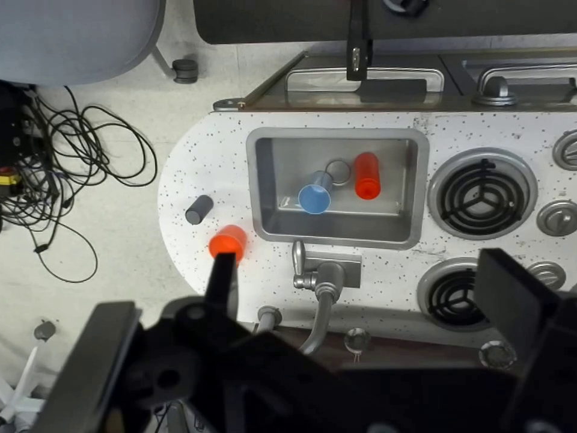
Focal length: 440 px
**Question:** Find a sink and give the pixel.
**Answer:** <344, 227>

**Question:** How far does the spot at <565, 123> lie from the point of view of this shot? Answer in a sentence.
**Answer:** The spot at <565, 123> appears at a camera distance of 0.512 meters.

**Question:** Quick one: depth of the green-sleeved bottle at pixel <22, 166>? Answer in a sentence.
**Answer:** I don't see any green-sleeved bottle in this image.

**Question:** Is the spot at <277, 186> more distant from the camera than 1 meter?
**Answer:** no

